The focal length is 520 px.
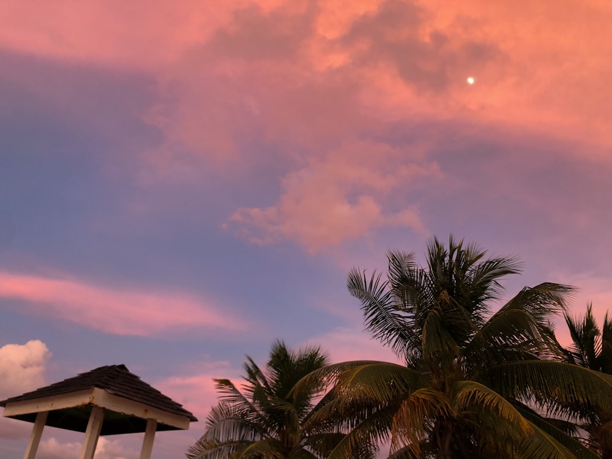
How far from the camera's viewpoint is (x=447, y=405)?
42.1ft

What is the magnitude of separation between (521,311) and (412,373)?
3.30m

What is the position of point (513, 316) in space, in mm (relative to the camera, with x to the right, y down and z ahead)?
(5506, 2295, 13664)

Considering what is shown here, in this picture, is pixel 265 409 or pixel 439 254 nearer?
pixel 439 254

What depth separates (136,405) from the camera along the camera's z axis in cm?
1176

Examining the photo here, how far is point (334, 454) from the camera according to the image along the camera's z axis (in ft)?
42.7

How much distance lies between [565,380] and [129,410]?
10555mm

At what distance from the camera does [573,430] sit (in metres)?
18.5

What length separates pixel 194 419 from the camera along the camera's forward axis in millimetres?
13125

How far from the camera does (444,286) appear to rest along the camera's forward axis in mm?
15203

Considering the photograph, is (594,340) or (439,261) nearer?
(439,261)

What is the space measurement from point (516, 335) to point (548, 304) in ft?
4.38

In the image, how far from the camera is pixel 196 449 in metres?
17.8

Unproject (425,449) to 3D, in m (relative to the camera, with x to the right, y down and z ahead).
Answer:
(3.35, 6.19, 14.51)

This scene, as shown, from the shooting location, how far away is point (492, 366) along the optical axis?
14367mm

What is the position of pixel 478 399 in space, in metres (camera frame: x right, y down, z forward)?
(4.01, 3.95, 11.95)

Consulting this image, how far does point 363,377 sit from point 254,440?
803 cm

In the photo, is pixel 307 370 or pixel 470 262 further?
pixel 307 370

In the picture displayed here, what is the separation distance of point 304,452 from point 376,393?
20.5 feet

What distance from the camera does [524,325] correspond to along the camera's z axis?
1353 centimetres

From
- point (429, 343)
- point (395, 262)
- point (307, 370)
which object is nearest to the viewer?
point (429, 343)

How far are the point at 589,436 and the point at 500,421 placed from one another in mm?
8617

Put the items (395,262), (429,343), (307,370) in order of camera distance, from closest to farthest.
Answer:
1. (429,343)
2. (395,262)
3. (307,370)
